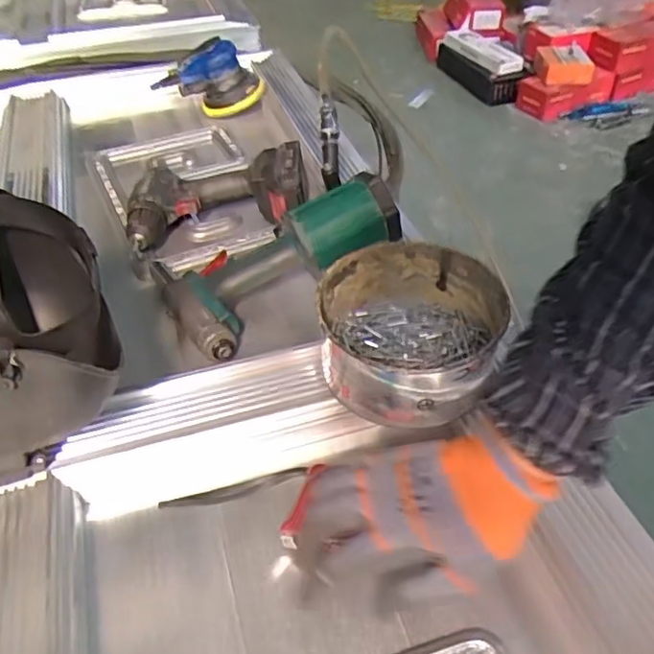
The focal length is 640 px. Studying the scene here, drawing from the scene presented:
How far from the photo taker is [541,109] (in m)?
2.245

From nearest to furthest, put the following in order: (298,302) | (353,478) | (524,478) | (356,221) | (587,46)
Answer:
1. (524,478)
2. (353,478)
3. (356,221)
4. (298,302)
5. (587,46)

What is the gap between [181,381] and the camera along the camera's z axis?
593mm

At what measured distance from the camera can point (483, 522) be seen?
39.9 centimetres

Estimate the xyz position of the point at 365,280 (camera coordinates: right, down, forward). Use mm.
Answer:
(38, -45, 622)

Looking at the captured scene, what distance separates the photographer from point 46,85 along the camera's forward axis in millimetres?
1124

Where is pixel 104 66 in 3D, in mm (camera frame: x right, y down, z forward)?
(-402, -469, 1147)

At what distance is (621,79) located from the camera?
2.285m

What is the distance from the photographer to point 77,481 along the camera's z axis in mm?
533

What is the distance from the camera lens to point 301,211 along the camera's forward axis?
2.282 ft

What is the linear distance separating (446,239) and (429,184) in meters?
0.277

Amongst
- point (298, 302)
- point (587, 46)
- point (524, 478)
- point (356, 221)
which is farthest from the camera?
point (587, 46)

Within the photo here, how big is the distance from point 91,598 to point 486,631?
0.961 feet

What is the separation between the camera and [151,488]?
55.9cm

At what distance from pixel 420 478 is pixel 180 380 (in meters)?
0.273

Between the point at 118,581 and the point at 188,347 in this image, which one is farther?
the point at 188,347

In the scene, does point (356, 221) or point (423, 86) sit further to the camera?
point (423, 86)

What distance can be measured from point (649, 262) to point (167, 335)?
492 mm

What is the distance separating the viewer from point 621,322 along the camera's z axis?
366 millimetres

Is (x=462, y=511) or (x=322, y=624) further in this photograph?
(x=322, y=624)

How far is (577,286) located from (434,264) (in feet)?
0.858

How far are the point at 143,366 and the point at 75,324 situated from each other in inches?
9.04

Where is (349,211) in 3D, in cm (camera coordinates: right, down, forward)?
(2.5, -12.6, 69.6)
